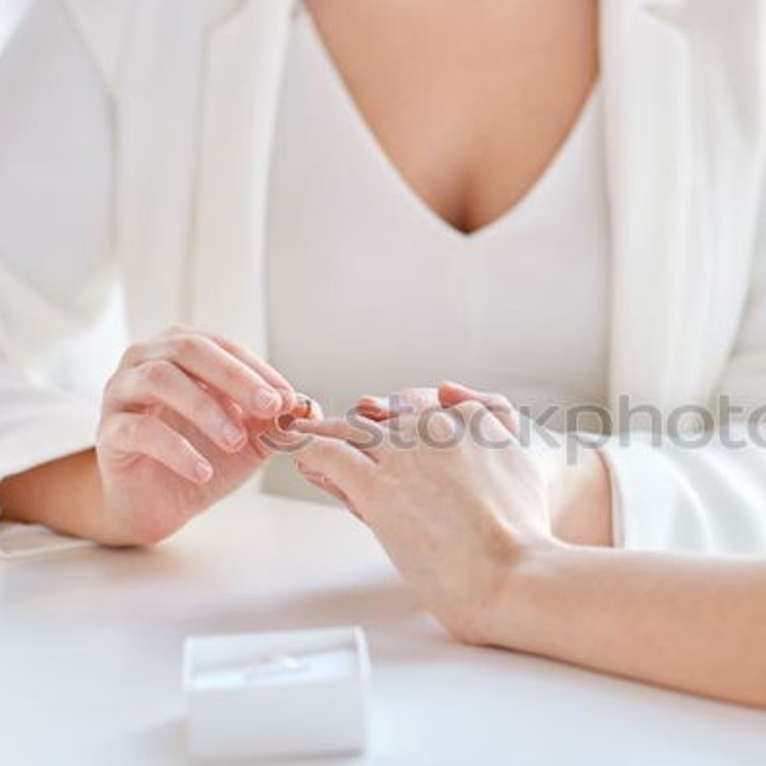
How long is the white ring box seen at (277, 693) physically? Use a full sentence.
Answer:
Tip to tip, the white ring box seen at (277, 693) measures about 0.07 m.
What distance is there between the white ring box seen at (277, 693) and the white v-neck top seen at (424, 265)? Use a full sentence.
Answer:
The white v-neck top seen at (424, 265) lies at a distance from the white ring box seen at (277, 693) of about 0.57 m.
